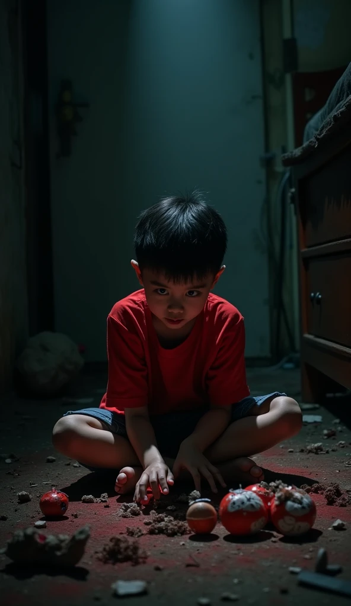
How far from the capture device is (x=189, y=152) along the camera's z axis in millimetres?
4270

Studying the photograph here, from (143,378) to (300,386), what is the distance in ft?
6.02

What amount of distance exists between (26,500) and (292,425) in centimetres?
73

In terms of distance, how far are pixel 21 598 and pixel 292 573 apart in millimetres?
447

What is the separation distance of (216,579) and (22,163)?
3.25 meters

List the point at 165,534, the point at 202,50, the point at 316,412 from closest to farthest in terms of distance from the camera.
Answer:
the point at 165,534 → the point at 316,412 → the point at 202,50

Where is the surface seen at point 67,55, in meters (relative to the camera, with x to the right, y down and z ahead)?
(-0.72, -1.65, 4.19)

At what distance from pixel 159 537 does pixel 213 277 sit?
2.17 ft

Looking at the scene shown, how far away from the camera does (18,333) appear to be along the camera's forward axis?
11.8 ft

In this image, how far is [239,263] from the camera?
4.32m

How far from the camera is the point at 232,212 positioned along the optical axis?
430 cm

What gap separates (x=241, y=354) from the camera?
1779 millimetres

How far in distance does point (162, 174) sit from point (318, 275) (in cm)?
195

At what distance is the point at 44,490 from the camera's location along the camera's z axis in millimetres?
1713

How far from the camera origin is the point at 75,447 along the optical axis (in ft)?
5.53

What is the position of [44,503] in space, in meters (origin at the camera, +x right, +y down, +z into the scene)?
(-0.30, 0.46, 1.44)

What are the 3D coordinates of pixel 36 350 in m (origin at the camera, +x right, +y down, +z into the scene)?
(-0.76, 0.26, 3.42)

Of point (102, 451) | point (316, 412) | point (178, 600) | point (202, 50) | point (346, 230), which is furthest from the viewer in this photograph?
point (202, 50)

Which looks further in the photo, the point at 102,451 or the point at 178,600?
the point at 102,451

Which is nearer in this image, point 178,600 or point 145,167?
point 178,600

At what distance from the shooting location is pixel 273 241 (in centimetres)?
432

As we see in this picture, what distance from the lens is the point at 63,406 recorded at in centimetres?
307
